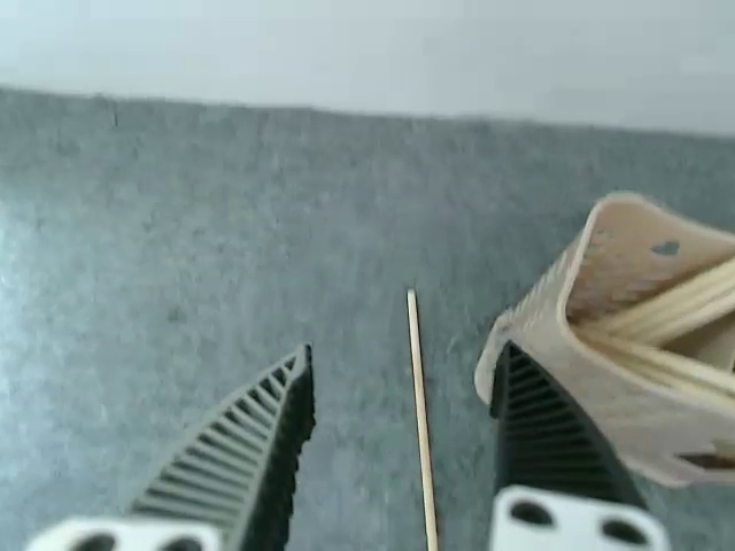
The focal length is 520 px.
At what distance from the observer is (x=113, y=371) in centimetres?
29.8

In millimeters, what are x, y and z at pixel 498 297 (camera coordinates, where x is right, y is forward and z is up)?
(89, 329, -16)

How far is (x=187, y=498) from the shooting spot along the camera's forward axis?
8.1 centimetres

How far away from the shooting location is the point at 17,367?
305mm

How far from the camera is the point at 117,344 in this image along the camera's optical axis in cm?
29.7

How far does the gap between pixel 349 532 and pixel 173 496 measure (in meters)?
0.231

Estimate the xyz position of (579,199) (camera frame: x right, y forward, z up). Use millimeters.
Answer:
(153, 363, 50)

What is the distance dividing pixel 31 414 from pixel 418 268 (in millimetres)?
243

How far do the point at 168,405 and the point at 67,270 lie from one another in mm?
100

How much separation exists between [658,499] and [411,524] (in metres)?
0.143

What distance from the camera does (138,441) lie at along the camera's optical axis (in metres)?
0.287

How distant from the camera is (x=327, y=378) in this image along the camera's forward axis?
0.300 m

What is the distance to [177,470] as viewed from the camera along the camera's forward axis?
0.284 feet

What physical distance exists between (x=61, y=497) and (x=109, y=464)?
3.5 centimetres

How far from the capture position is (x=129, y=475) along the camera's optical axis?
29.0 centimetres

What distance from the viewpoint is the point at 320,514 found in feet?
0.938

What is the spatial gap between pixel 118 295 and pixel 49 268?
0.147 feet

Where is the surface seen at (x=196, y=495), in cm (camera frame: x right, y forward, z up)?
(-2.5, 8.2, -3.5)
